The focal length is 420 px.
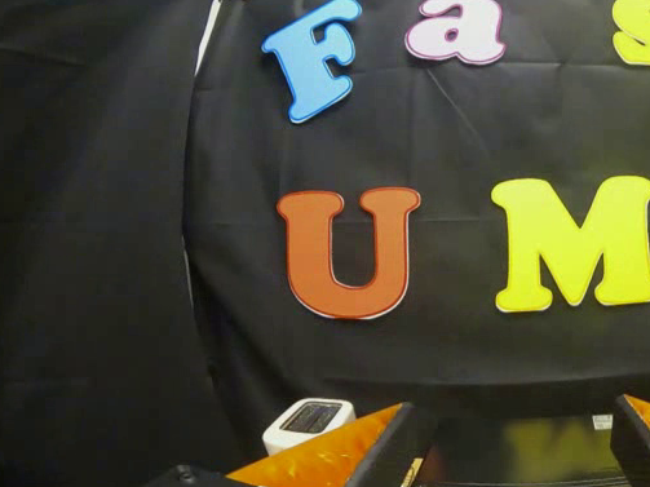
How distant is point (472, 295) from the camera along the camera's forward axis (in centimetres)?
70.4

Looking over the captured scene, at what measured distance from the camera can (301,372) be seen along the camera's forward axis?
829mm

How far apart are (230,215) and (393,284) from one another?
385mm

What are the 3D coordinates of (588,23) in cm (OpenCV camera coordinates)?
(50.0, -55.1, 63.1)

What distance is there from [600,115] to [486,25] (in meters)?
0.338

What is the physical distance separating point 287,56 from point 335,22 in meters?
0.141

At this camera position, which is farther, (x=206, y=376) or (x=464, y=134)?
(x=206, y=376)

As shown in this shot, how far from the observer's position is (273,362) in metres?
0.856

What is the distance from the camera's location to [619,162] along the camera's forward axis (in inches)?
24.17

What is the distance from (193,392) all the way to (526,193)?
85.7 cm

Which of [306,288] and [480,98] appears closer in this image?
[480,98]

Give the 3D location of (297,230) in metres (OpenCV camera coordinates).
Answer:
(-0.057, -0.029, 0.855)

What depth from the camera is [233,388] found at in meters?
0.916

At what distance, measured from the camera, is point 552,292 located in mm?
648

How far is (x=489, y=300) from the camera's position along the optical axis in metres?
0.690

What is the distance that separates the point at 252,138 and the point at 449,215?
0.481m

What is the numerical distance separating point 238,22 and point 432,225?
805 mm

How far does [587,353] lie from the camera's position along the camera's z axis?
1.950 ft

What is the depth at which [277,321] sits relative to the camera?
854 millimetres

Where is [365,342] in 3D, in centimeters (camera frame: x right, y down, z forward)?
(6.7, 21.5, 77.9)

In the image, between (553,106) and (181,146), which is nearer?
(553,106)
